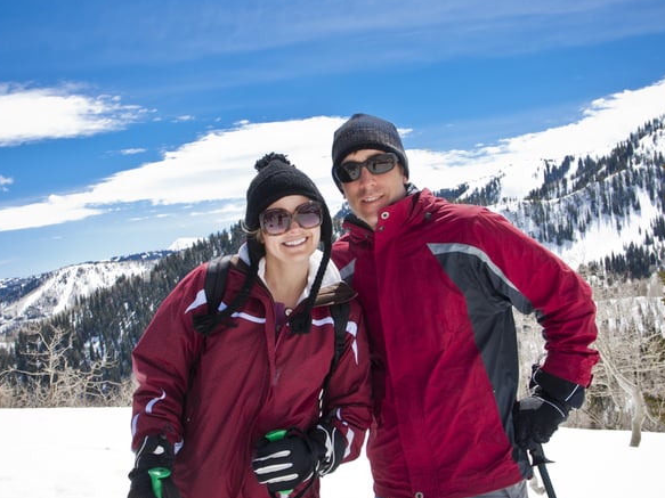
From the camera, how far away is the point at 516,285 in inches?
99.0

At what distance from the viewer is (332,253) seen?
3.01m

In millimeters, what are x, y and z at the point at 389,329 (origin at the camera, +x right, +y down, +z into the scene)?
(276, 393, 2552)

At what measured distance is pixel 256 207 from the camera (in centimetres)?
250

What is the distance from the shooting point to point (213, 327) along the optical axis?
2.23 m

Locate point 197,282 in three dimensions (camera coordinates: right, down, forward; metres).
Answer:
(-0.60, 0.15, 2.34)

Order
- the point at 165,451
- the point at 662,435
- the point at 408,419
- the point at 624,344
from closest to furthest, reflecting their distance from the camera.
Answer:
the point at 165,451 < the point at 408,419 < the point at 662,435 < the point at 624,344

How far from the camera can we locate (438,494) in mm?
2388

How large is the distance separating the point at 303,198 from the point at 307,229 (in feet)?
0.50

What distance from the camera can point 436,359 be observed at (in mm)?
2482

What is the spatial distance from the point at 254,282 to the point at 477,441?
1.26m

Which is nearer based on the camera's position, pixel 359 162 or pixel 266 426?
pixel 266 426

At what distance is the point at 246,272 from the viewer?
2.40m

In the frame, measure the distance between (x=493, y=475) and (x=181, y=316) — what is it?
1.57 m

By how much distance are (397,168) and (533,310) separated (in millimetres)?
1007

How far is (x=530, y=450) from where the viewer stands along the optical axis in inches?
99.7

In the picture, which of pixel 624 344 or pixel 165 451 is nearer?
pixel 165 451

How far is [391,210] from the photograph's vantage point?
8.71 ft

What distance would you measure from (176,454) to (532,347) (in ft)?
77.1

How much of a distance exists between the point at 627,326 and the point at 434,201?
64.4ft

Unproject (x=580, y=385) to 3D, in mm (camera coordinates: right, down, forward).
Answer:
(1187, 657, 2536)

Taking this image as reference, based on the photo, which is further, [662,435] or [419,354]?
[662,435]

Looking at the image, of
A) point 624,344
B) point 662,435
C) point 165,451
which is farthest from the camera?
point 624,344
